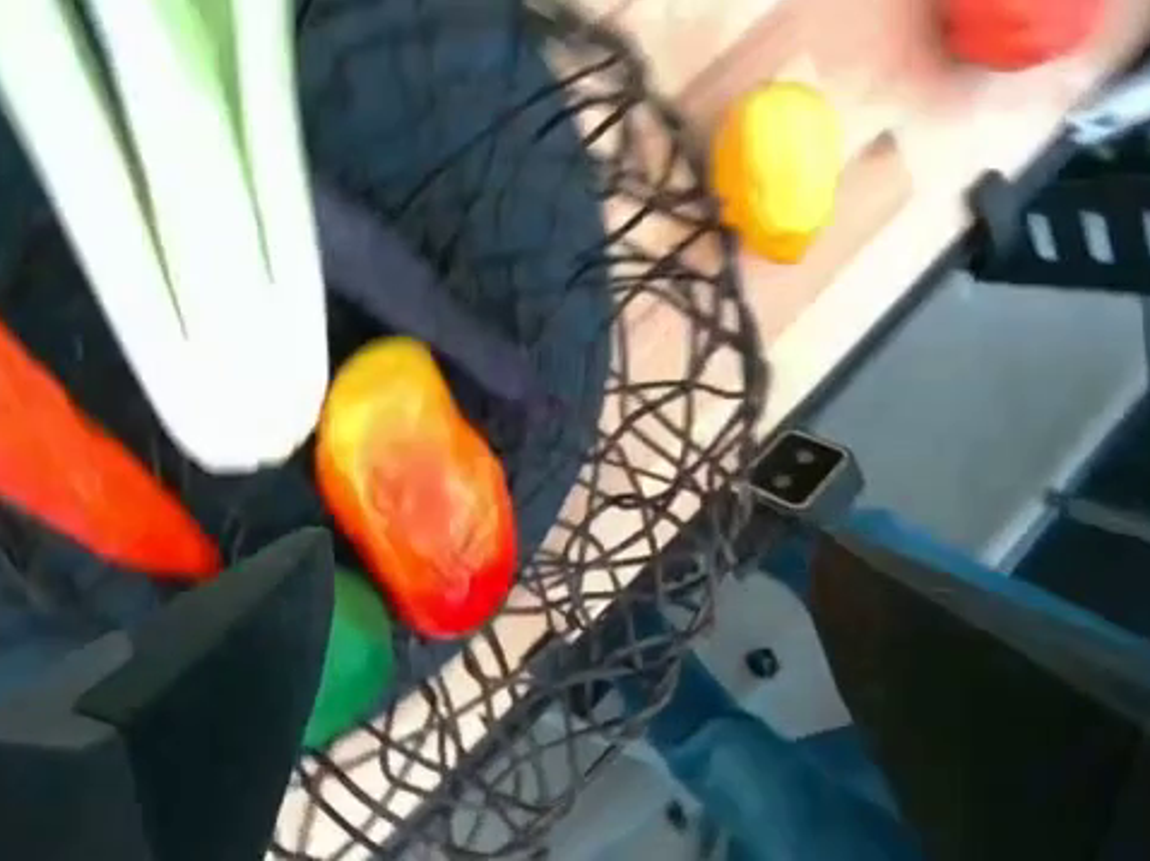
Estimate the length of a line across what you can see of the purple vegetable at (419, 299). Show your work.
Physical span: about 2.3 cm
Edges: (397, 329), (436, 278)
Span in pixels = sqrt((436 - 397)^2 + (329 - 278)^2) = 64 px
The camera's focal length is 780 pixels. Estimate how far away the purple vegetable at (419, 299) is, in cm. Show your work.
Distance = focal length * physical span / span in pixels = 780 * 2.3 / 64 = 28.0 cm
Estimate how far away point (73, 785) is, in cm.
5.4
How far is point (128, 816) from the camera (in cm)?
6.1
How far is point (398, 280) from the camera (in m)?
0.270
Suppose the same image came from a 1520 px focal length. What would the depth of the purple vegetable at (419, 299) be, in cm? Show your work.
Distance = focal length * physical span / span in pixels = 1520 * 2.3 / 64 = 54.6 cm
